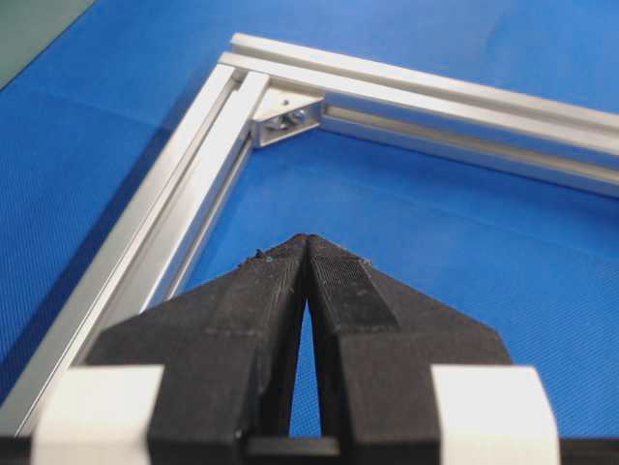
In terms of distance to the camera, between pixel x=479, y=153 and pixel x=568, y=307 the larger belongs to pixel x=479, y=153.
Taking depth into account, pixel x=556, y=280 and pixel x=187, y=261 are 163 millimetres apart.
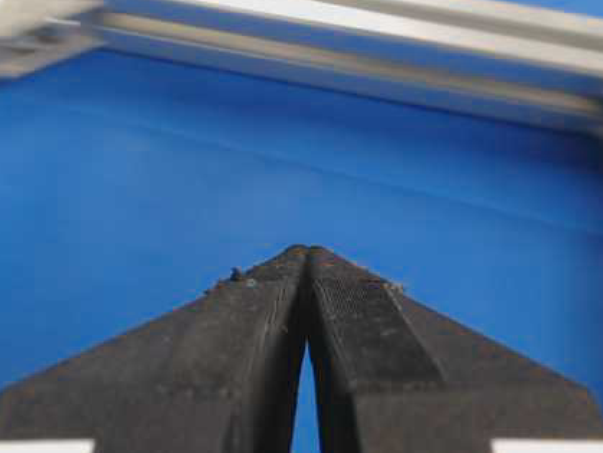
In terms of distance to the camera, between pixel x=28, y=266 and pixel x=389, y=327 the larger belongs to pixel x=28, y=266.
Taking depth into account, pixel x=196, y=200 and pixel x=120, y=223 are 25 millimetres apart.
